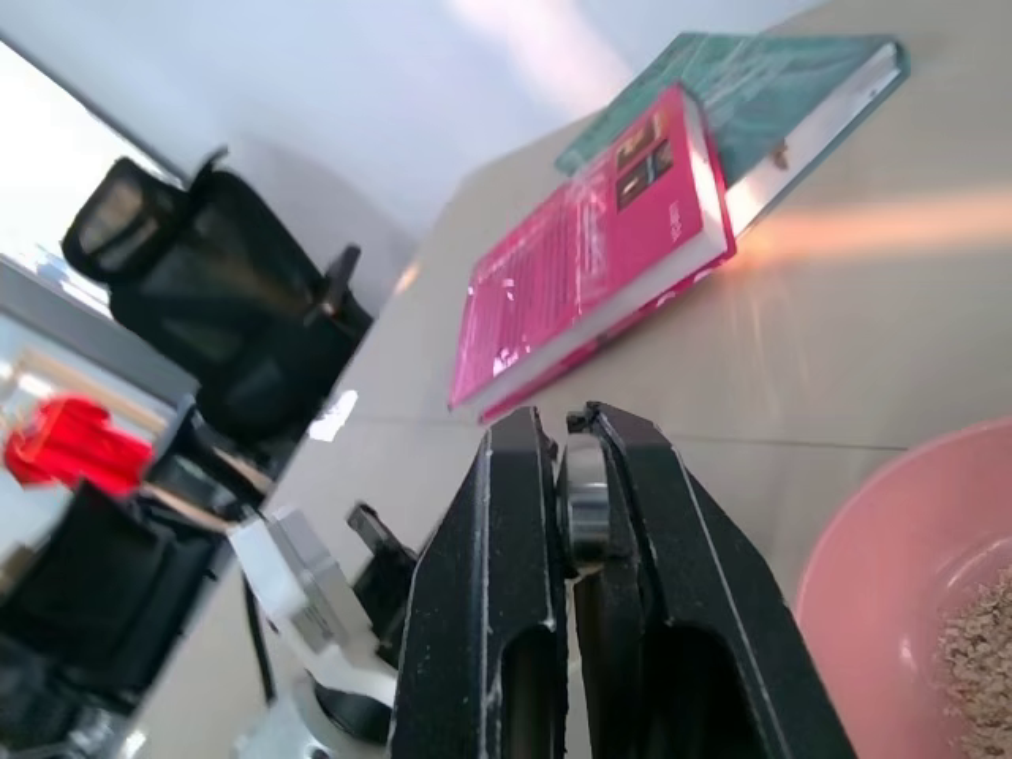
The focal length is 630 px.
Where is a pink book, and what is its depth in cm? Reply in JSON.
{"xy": [634, 230], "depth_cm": 37.2}
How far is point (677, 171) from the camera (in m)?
0.36
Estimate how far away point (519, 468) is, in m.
0.08
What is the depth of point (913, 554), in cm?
20.6
